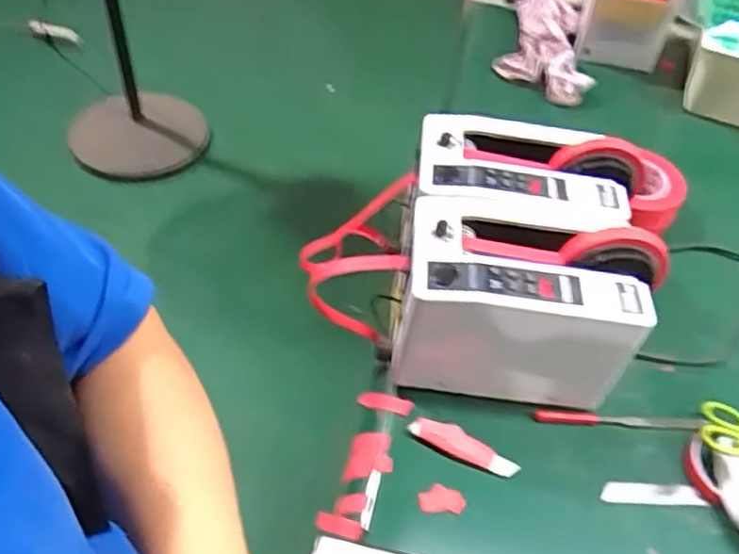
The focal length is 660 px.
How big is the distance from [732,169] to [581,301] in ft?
1.639

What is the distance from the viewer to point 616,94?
1.069 meters

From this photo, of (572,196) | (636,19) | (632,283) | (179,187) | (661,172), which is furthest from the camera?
(179,187)

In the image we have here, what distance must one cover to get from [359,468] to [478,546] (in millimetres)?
126

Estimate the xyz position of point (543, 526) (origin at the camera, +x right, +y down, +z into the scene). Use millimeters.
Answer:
(154, 221, 587)

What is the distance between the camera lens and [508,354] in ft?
2.027

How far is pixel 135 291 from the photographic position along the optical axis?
37.1 cm

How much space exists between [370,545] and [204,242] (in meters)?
1.600

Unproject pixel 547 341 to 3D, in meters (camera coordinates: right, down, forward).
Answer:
(0.160, 0.058, 0.597)

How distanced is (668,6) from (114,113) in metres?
1.578

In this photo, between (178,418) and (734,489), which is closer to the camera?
(178,418)

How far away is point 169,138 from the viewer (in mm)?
1941

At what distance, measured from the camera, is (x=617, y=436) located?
65.3 centimetres

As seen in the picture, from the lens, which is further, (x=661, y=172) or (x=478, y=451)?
(x=661, y=172)

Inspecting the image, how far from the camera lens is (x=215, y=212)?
200.3cm

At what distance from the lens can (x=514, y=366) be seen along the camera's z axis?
629mm

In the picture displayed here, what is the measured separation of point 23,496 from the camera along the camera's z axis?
0.248m

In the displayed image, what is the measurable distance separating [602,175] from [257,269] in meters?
1.419

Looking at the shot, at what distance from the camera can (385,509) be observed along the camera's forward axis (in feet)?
1.913

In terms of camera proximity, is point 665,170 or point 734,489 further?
point 665,170

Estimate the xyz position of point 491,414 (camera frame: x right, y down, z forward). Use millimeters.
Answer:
(119, 134, 648)

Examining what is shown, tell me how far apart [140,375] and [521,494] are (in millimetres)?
388

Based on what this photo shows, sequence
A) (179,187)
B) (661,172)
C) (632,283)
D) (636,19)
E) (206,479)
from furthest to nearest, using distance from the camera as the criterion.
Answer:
(179,187), (636,19), (661,172), (632,283), (206,479)
